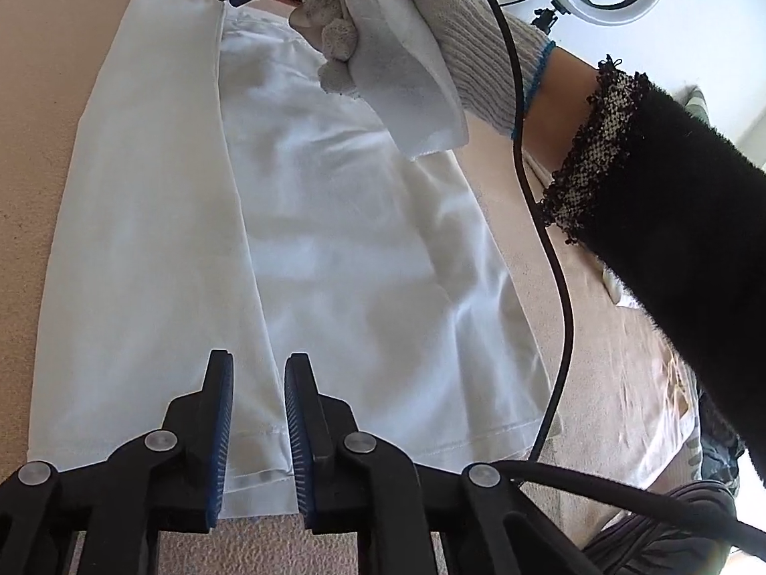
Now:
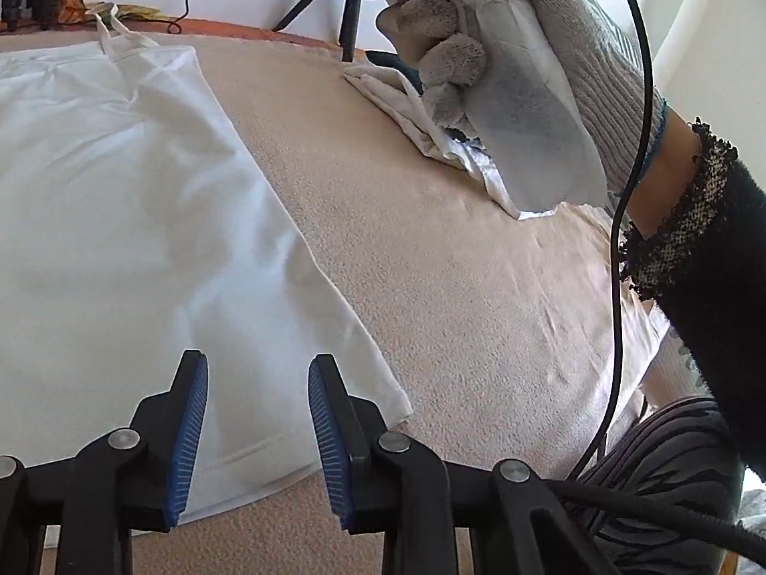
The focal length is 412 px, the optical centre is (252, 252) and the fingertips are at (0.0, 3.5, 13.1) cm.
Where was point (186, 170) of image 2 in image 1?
[437, 192]
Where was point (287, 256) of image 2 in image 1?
[502, 289]
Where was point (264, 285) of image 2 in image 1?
[491, 311]
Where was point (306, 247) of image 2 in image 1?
[513, 285]
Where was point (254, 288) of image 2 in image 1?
[486, 311]
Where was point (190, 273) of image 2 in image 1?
[451, 286]
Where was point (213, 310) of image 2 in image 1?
[467, 323]
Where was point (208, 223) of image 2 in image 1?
[461, 245]
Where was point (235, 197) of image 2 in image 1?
[472, 228]
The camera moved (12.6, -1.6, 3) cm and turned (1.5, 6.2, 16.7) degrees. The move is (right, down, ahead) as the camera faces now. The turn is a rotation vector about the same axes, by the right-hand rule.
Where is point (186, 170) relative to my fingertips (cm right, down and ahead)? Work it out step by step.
Same point in image 1: (437, 192)
Lens distortion: too large to triangulate
Estimated depth: about 25.6 cm
Right of the camera = (x - centre x) * depth / focal length = (186 - 252) * 25.6 / 412 = -4.1 cm
Down from the camera = (y - centre y) * depth / focal length = (170 - 252) * 25.6 / 412 = -5.1 cm
Offset = (right, down, depth) - fingertips = (-4.1, -5.1, 25.6) - (0.0, 3.5, 13.1) = (-4.1, -8.6, 12.5) cm
Would closing now pinch that exact spot? no
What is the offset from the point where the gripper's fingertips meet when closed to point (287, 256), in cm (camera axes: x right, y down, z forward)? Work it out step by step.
Same point in image 1: (502, 289)
Lens distortion: too large to triangulate
Estimated depth: about 22.8 cm
Right of the camera = (x - centre x) * depth / focal length = (287 - 252) * 22.8 / 412 = 1.9 cm
Down from the camera = (y - centre y) * depth / focal length = (256 - 252) * 22.8 / 412 = 0.2 cm
Offset = (right, down, depth) - fingertips = (1.9, 0.2, 22.8) - (0.0, 3.5, 13.1) = (1.9, -3.3, 9.7) cm
Would closing now pinch that exact spot? no
